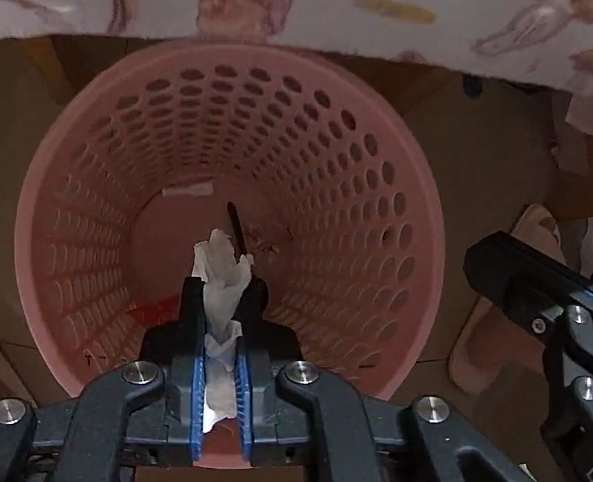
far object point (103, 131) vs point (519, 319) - point (103, 131)
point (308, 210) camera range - 38.8 cm
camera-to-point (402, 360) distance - 24.7 cm
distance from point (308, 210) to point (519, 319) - 28.1 cm
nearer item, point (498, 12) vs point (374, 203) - point (498, 12)
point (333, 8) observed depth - 8.4 cm
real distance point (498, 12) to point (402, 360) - 21.2 cm
